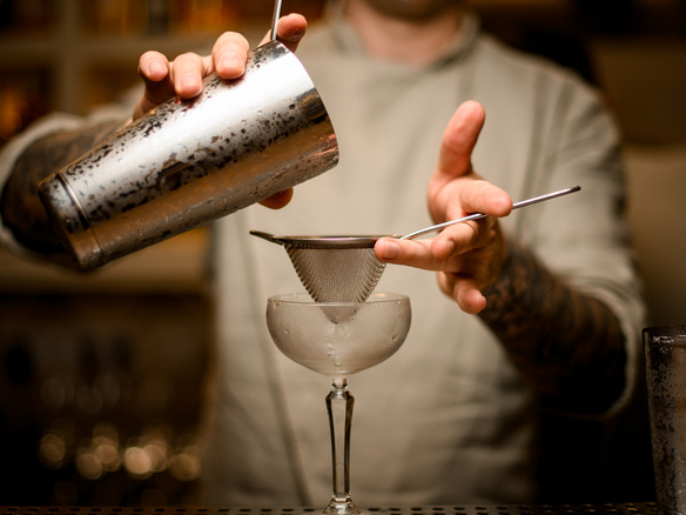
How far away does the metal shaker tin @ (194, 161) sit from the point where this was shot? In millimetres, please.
It's roughly 766 mm from the lens.
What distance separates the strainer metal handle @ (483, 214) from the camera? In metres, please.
Roughly 0.806 m from the viewpoint.
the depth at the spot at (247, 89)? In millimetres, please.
Close to 769 mm.
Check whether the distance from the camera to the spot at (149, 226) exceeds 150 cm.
no
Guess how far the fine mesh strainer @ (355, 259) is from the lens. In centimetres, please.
82.3 cm or so.
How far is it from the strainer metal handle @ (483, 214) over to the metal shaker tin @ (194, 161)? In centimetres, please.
Around 18.7 cm.
